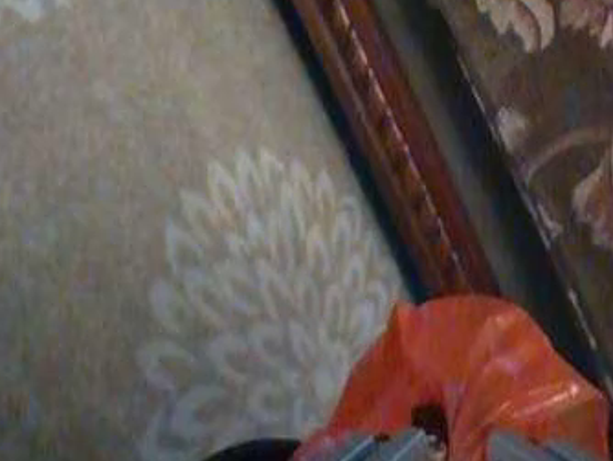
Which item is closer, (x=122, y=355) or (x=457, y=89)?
(x=122, y=355)

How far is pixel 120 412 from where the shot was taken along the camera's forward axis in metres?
0.534

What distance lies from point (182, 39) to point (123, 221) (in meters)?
0.193

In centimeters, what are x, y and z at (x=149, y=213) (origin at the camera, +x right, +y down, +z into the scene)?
(-14.4, -1.2, 60.3)

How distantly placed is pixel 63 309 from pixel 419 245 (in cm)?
40.9

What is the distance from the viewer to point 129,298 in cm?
56.5

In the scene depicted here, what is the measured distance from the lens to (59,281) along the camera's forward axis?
52.9 cm

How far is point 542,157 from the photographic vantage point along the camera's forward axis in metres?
0.561

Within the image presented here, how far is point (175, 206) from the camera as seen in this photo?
0.625 metres

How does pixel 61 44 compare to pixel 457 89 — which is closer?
pixel 61 44

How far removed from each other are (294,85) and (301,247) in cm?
17.9

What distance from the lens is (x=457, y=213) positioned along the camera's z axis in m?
0.724

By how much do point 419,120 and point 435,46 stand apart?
0.071 m

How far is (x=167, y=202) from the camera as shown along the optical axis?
0.621 meters

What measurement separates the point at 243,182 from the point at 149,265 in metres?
0.144

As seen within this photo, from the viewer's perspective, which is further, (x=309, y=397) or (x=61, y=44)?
(x=309, y=397)

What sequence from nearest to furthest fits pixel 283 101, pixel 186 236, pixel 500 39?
pixel 500 39, pixel 186 236, pixel 283 101

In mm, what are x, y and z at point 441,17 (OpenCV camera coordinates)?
(135, -160, 582)

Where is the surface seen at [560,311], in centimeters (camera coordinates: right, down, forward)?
(31.3, 7.5, 69.6)

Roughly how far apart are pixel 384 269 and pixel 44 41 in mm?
462

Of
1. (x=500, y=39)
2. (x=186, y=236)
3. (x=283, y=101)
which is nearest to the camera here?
(x=500, y=39)

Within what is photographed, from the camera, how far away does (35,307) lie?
0.511 meters

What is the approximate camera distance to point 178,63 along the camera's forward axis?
2.240ft
